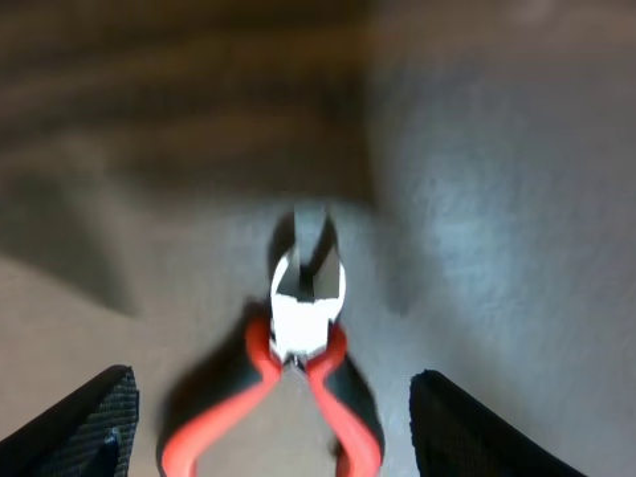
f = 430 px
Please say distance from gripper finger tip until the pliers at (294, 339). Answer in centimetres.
The fingertips are 1.3 cm from the pliers at (294, 339).
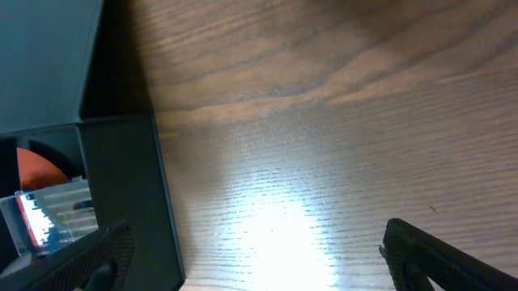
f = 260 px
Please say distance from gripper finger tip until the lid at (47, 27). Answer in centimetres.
The fingertips are 25.8 cm from the lid at (47, 27).
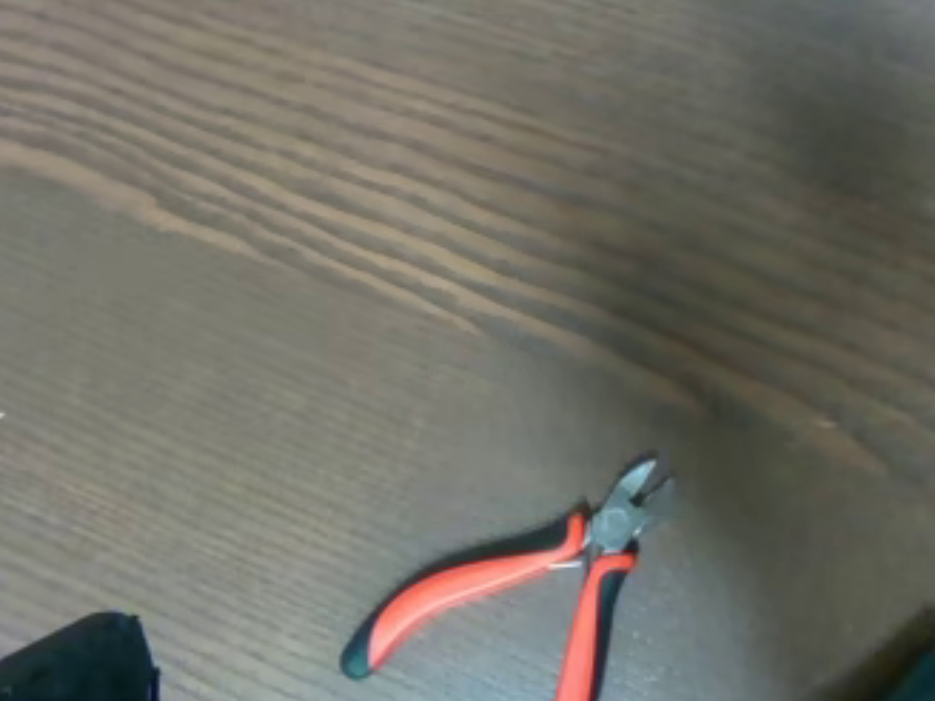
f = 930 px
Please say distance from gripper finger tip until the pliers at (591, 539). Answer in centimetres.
The fingertips are 18.5 cm from the pliers at (591, 539).
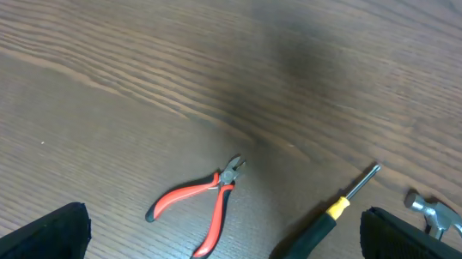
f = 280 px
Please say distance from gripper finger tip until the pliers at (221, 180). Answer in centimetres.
The fingertips are 18.5 cm from the pliers at (221, 180).
